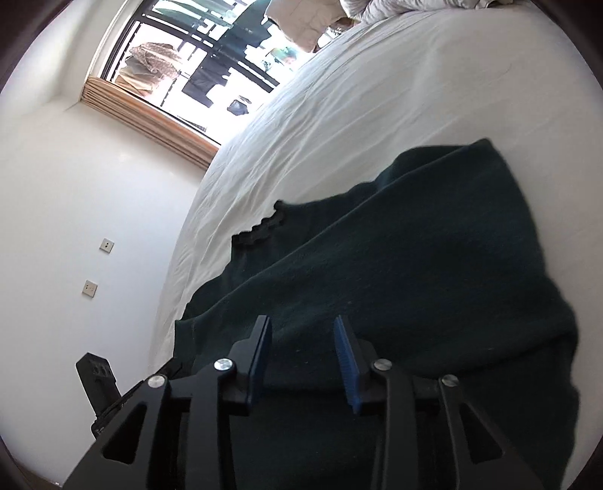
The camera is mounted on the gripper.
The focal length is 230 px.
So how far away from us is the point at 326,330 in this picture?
5.7 inches
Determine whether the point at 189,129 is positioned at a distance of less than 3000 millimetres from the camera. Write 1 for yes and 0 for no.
1
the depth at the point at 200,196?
33.4 inches
